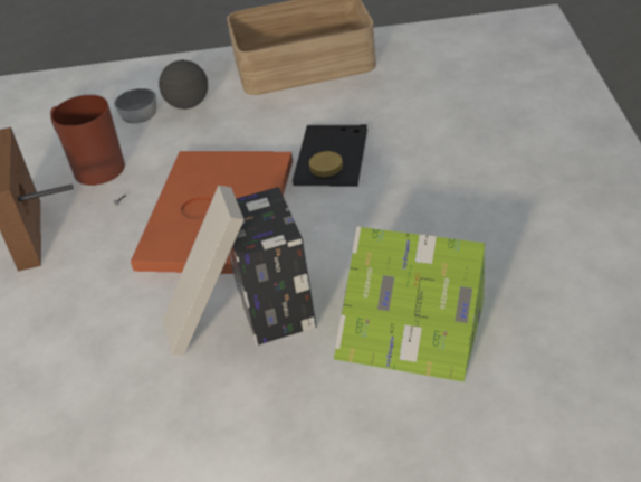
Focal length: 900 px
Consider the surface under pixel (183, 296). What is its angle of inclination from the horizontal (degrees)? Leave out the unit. 60
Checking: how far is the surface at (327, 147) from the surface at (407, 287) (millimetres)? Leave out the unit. 310
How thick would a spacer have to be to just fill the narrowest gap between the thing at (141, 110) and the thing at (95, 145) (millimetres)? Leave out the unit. 64
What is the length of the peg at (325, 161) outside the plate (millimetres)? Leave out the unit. 8
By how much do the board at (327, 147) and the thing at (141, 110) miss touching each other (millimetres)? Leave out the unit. 220
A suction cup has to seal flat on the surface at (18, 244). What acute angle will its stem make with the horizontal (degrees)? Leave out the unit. 0
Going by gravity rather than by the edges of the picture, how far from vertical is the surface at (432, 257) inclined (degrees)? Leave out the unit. 53
